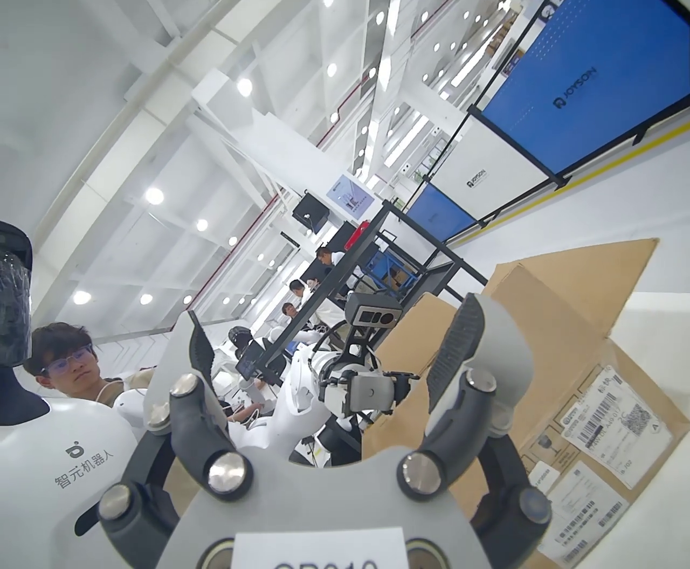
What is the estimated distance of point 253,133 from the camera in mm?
3444

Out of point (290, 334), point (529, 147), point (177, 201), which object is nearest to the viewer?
point (290, 334)

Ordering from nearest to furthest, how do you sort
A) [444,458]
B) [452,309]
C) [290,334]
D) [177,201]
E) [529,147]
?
[444,458] → [452,309] → [290,334] → [529,147] → [177,201]

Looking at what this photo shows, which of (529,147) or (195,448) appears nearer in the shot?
(195,448)

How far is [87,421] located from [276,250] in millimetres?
5726

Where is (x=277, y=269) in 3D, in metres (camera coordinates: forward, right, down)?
(5.976, -1.368, -0.186)

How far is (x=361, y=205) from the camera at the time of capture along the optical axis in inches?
138.91

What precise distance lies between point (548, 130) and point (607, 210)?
960 millimetres

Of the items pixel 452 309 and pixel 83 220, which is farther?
pixel 83 220

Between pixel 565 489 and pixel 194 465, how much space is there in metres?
0.348

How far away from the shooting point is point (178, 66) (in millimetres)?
2749

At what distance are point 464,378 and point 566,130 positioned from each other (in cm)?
293.2

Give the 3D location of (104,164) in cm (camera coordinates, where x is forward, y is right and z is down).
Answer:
(273.2, -254.9, -125.6)

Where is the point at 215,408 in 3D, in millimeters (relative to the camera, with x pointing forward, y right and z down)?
(79, -37, 40)

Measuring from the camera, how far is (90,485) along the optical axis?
264mm

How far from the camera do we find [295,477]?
0.057 metres

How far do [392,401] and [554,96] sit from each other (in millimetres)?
2690

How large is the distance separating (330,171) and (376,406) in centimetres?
358.3

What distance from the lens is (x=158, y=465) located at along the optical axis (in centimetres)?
6.8

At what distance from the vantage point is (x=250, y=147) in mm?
3478

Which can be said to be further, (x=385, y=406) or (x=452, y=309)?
(x=452, y=309)

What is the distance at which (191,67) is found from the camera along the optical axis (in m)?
2.744

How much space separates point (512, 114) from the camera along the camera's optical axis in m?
2.192
